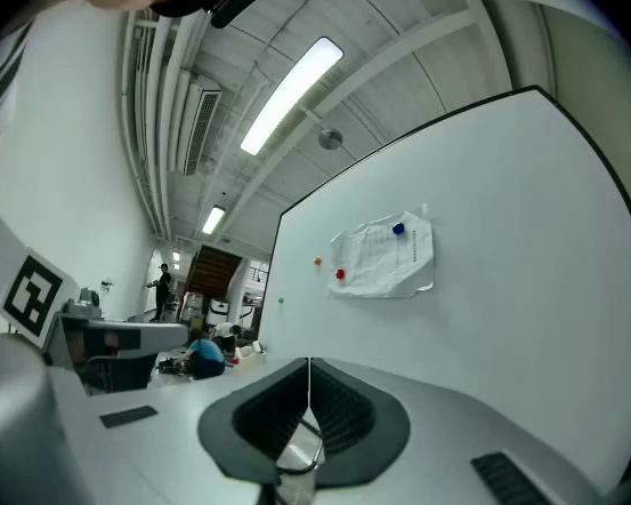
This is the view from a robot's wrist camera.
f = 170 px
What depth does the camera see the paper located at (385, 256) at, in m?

approx. 0.415 meters

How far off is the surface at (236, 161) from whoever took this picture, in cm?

approx. 194.8 centimeters

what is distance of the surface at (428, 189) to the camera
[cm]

approx. 38.2 centimeters

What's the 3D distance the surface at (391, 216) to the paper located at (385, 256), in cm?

approx. 11.4 centimeters

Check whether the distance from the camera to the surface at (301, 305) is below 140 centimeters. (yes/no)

yes

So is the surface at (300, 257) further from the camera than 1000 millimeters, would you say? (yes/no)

no

